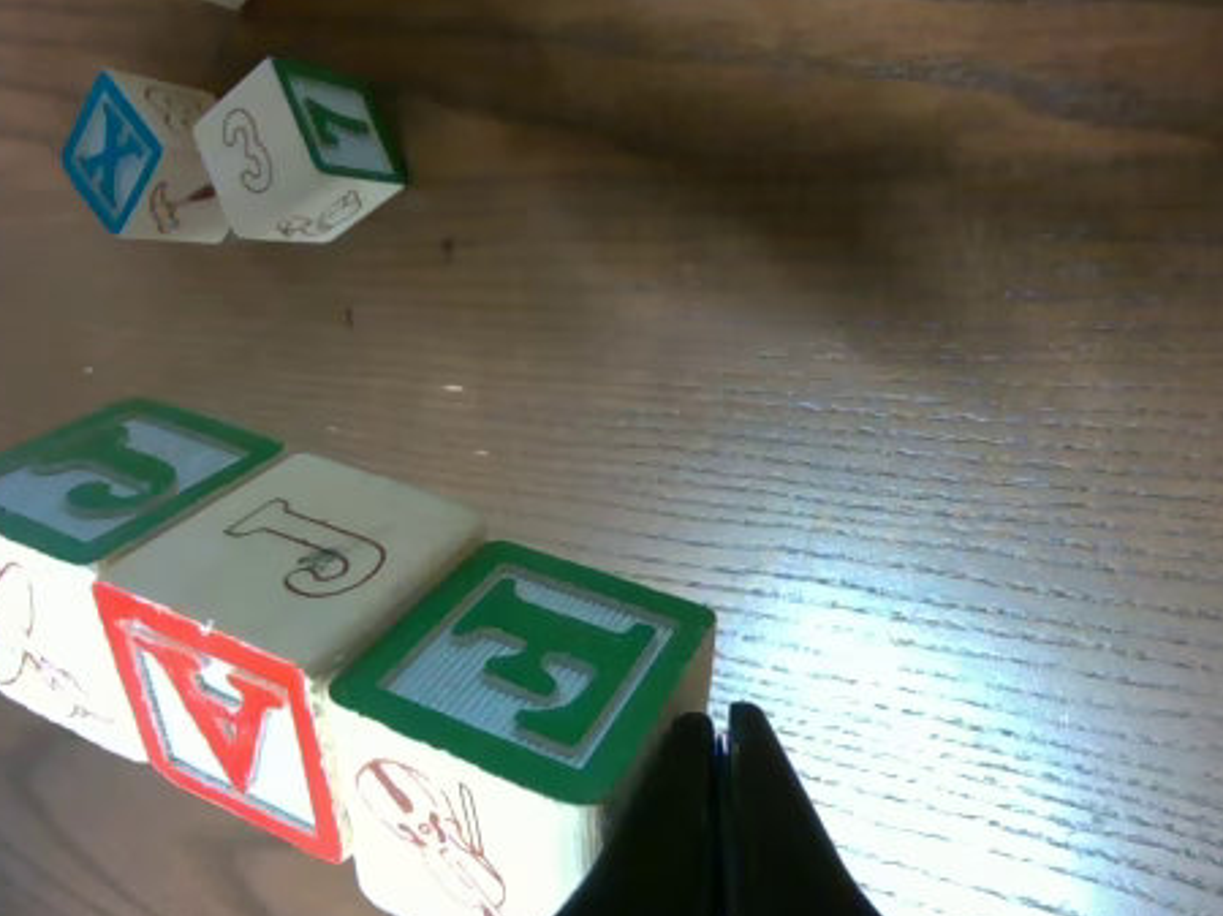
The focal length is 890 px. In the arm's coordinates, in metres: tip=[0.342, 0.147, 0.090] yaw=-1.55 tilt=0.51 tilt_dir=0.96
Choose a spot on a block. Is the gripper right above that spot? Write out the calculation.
Block: pixel (517, 691)
Spot straight below the gripper: (886, 568)
Error right in the picture ≈ -0.014 m
Error up in the picture ≈ 0.012 m (as if seen from straight overhead; perspective puts the point's pixel below the landing spot)
Picture right, in the arm's axes = (cos(yaw), sin(yaw)) = (cos(-1.55), sin(-1.55)) = (0.021, -1.000)
Picture up, in the arm's axes = (-sin(yaw), cos(yaw)) = (1.000, 0.021)
Move = error right × picture right + error up × picture up = -0.014 × (0.021, -1.000) + 0.012 × (1.000, 0.021) = (0.012, 0.014) m
Goal = tip + move = (0.342, 0.147) + (0.012, 0.014) = (0.354, 0.161) m
Length of the move = √(0.012² + 0.014²) = 0.018 m
Lined up (within 0.02 m)? 0.018 < 0.02, so yes
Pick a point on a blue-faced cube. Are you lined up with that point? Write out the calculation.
Blue-faced cube: pixel (131, 159)
Spot straight below the gripper: (886, 568)
Error right in the picture ≈ -0.179 m
Error up in the picture ≈ 0.090 m
Picture right, in the arm's axes = (cos(yaw), sin(yaw)) = (cos(-1.55), sin(-1.55)) = (0.021, -1.000)
Picture up, in the arm's axes = (-sin(yaw), cos(yaw)) = (1.000, 0.021)
Move = error right × picture right + error up × picture up = -0.179 × (0.021, -1.000) + 0.090 × (1.000, 0.021) = (0.086, 0.181) m
Goal = tip + move = (0.342, 0.147) + (0.086, 0.181) = (0.428, 0.328) m
Length of the move = √(0.086² + 0.181²) = 0.200 m
Lined up (within 0.02 m)? 0.200 ≥ 0.02, so no
